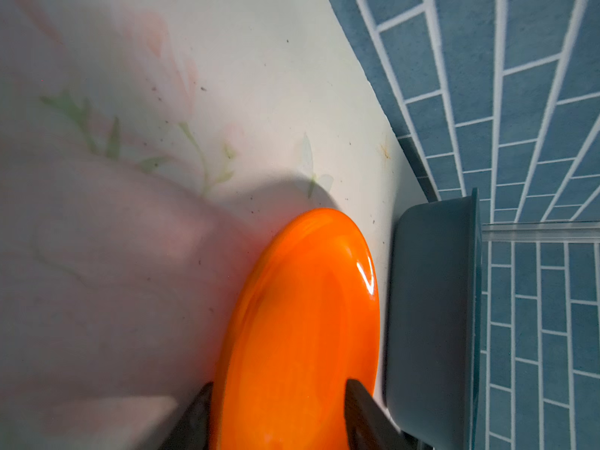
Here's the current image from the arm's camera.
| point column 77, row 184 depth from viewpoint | 6.3 cm |
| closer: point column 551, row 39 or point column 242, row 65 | point column 242, row 65 |
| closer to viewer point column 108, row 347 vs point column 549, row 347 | point column 108, row 347 |
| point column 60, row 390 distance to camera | 5.6 cm |
